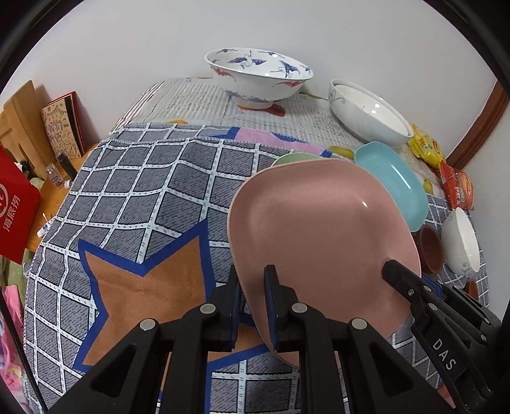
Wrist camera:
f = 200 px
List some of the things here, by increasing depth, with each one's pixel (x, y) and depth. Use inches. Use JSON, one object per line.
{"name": "green plate", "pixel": [294, 157], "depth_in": 8.0}
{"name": "white bowl", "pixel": [254, 78], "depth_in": 8.2}
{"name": "white bowl", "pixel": [365, 114], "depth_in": 9.4}
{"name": "light blue tray", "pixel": [408, 194], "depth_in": 9.7}

